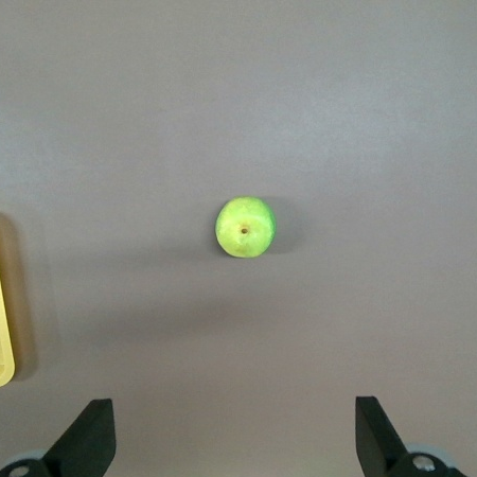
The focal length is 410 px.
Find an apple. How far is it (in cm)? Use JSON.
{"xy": [246, 223], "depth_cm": 52.1}
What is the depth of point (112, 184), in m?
0.579
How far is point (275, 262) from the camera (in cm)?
59.4
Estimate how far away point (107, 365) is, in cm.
63.4
